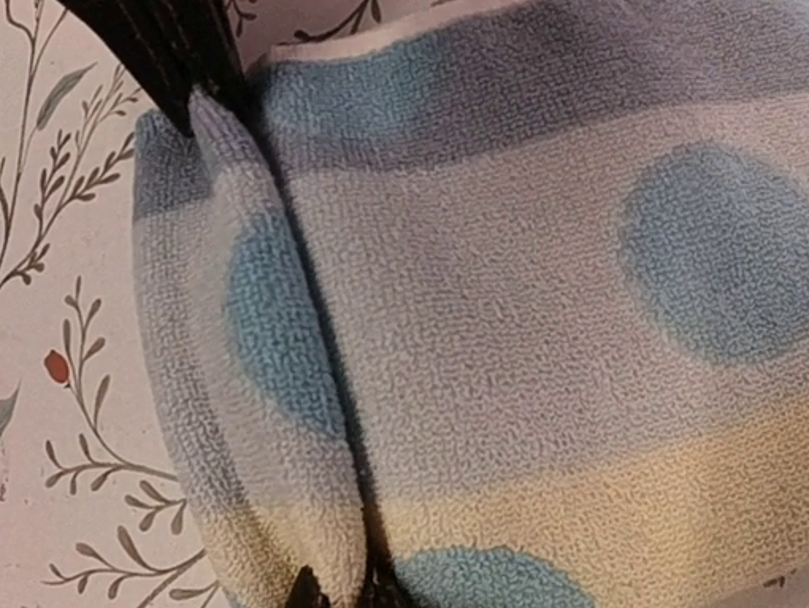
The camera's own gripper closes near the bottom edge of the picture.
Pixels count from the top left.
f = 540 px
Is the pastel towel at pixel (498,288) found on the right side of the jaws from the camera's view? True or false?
True.
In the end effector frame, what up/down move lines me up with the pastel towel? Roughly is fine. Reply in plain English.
Approximately 5 centimeters up.
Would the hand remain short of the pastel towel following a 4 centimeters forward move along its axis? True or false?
False.
